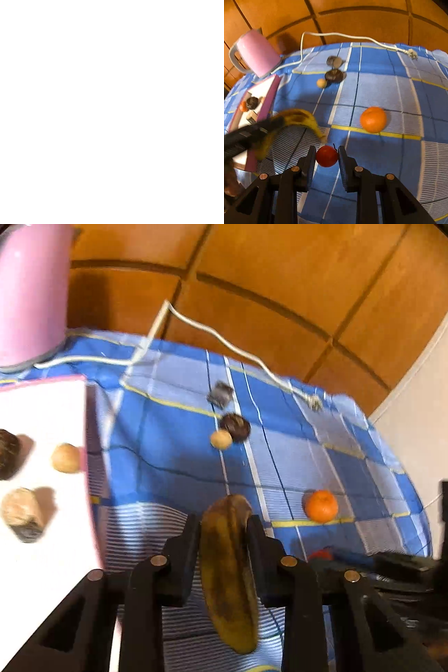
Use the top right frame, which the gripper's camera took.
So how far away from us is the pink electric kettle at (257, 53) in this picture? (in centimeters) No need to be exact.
The depth is 30 centimeters.
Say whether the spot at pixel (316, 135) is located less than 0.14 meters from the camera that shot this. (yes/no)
No
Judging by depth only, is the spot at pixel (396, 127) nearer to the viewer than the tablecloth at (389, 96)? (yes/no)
Yes
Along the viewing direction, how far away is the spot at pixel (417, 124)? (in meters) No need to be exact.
The camera is 0.15 meters from the spot at pixel (417, 124).
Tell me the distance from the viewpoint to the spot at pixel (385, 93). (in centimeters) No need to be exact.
20 centimeters, roughly.
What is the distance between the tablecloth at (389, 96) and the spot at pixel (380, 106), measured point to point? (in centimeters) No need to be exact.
Looks like 3 centimeters.
